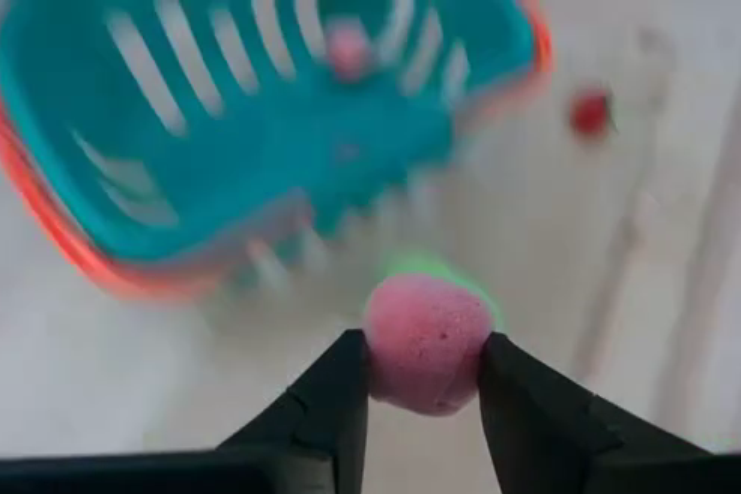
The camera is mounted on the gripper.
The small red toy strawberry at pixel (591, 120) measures 25 mm across.
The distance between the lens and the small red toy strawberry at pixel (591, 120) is 314 mm.
